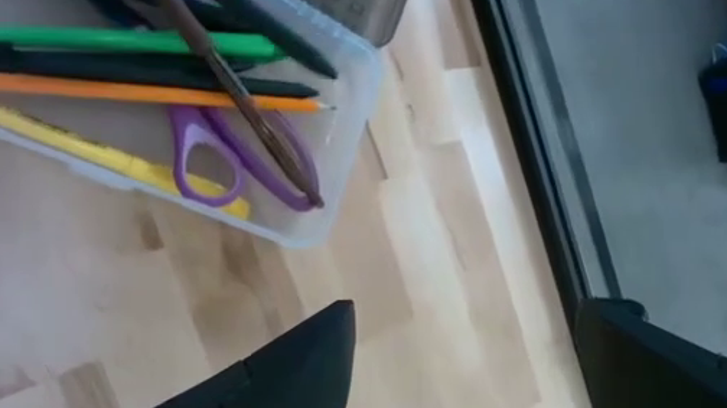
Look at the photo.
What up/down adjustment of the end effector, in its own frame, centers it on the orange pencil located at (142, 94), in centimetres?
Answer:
It's 4.6 cm up in the gripper's frame.
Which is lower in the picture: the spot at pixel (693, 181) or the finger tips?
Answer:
The finger tips are lower in the picture.
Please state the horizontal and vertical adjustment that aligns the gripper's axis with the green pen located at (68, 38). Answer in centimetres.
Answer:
Go 18.4 cm left and 7.2 cm up.
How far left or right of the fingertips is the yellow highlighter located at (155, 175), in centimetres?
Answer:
Looks like 15.9 cm left.
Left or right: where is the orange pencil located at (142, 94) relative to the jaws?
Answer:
Looks like left.
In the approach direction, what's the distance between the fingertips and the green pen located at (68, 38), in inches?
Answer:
5.7 in ahead.
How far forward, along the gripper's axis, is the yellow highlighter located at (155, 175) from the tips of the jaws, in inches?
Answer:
Looks like 5.8 in.
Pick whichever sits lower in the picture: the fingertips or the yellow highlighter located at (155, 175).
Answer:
The fingertips are lower in the picture.
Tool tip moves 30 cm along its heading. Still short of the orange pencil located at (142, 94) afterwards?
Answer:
no
